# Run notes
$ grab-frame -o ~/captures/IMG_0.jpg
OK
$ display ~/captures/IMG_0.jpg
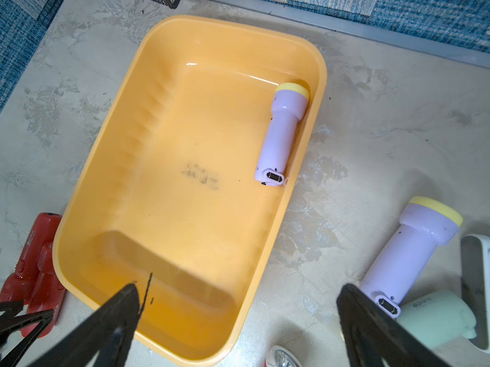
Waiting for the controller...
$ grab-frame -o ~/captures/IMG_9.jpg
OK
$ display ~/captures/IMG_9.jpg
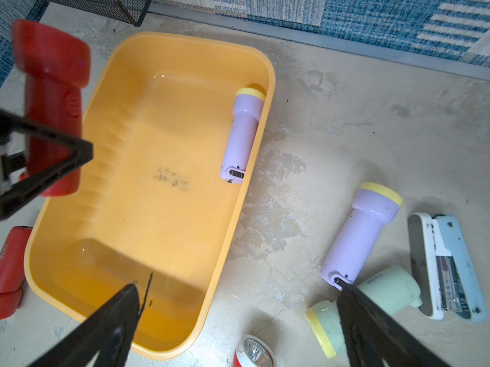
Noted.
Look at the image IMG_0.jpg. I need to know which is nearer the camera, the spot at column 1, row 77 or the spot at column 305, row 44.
spot at column 305, row 44

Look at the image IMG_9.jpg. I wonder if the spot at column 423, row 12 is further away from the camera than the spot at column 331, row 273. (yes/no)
yes

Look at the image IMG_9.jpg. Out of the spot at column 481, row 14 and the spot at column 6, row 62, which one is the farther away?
spot at column 6, row 62

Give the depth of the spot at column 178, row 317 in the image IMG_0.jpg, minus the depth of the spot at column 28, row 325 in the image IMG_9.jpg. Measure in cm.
-5.3

